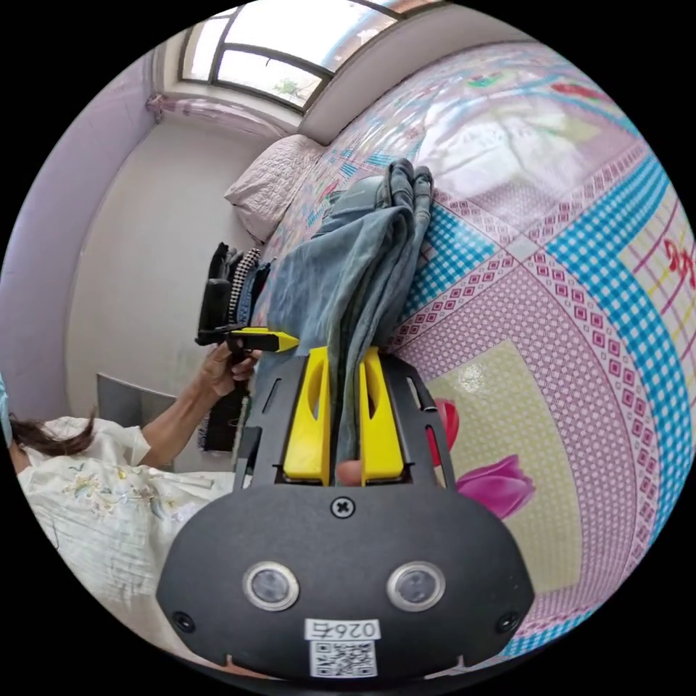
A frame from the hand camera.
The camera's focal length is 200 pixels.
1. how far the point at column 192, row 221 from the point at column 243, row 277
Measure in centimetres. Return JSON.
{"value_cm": 127.2}
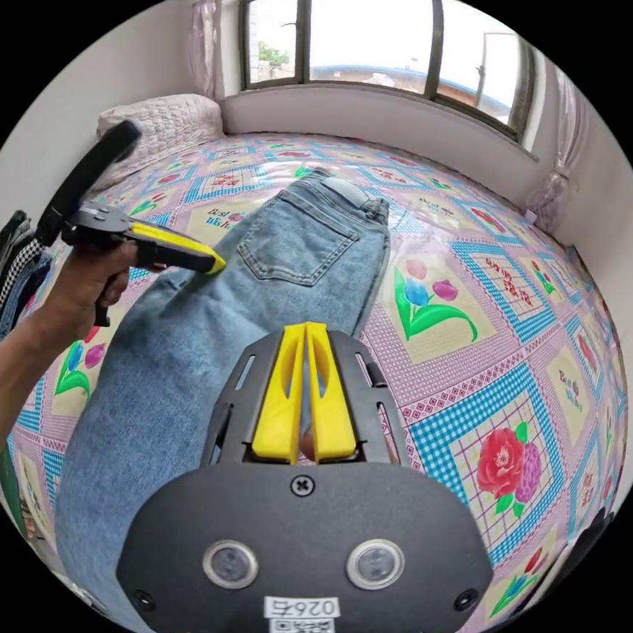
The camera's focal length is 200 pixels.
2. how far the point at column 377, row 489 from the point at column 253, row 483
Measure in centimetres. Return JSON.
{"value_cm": 3.5}
